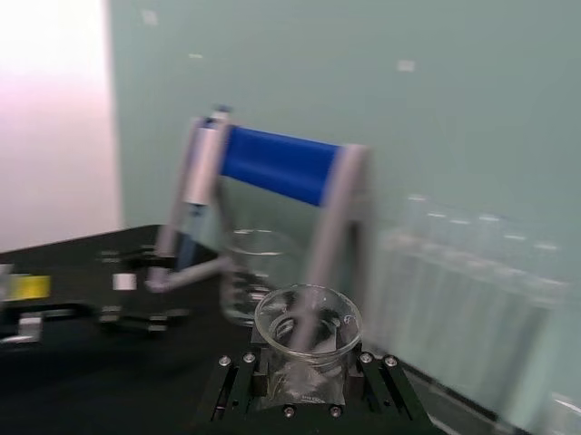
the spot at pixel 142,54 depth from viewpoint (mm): 804
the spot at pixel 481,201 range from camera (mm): 369
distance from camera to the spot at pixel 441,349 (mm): 427
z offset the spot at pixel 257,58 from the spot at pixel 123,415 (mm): 209
